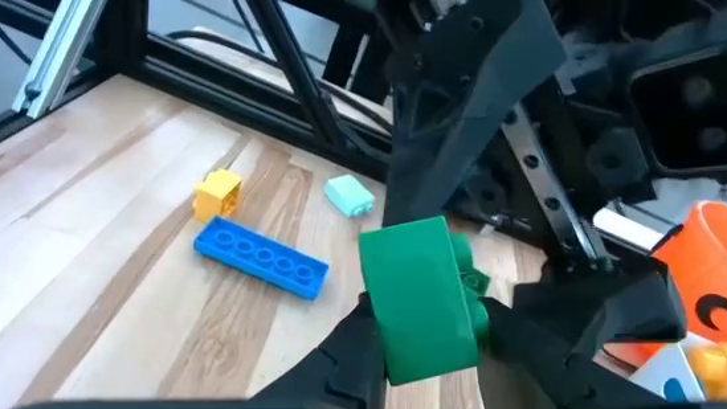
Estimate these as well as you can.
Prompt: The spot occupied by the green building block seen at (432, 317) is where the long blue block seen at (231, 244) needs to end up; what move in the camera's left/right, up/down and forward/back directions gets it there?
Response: right 0.127 meters, then down 0.012 meters, then back 0.231 meters

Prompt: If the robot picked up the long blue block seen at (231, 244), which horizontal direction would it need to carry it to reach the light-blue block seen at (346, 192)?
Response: right

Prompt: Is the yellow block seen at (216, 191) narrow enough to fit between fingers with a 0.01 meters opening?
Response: no

